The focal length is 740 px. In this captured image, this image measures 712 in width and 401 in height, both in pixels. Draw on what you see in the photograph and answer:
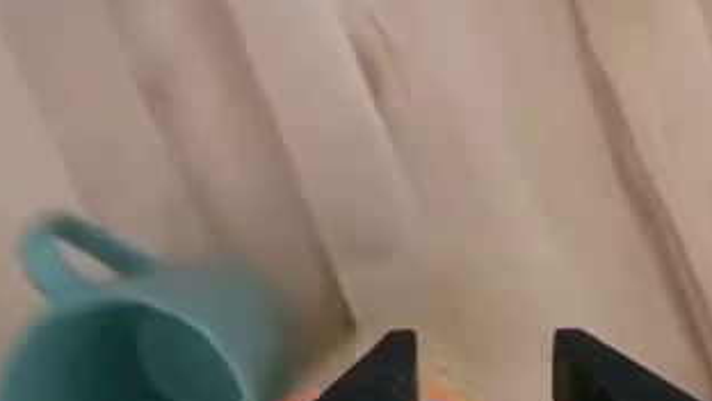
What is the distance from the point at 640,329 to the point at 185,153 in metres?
0.212

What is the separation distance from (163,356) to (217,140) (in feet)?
0.323

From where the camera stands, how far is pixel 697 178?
30.2cm

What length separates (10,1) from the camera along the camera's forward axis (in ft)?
1.095

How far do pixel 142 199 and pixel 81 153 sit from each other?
0.033 metres

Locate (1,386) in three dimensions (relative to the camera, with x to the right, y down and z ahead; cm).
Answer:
(-11.5, 6.1, 24.9)

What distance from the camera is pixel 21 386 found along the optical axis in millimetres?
255

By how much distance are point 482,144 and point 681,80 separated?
0.087 metres

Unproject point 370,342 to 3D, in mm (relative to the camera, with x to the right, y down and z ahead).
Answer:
(7, 63, 327)

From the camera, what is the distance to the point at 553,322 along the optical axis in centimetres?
31.6

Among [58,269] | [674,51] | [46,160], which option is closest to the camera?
[58,269]

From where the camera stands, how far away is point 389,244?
1.057ft

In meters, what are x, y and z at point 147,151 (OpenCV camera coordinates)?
(-0.090, -0.021, 0.333)

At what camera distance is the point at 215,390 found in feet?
1.085

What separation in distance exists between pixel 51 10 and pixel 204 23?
2.62 inches

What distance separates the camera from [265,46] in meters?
0.322

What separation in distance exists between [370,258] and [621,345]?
0.381 ft

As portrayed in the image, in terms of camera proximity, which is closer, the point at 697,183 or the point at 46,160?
the point at 697,183

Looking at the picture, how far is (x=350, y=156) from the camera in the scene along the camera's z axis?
321 millimetres

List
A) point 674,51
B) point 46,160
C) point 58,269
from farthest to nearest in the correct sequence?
point 46,160
point 674,51
point 58,269

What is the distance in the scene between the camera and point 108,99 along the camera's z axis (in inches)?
13.10
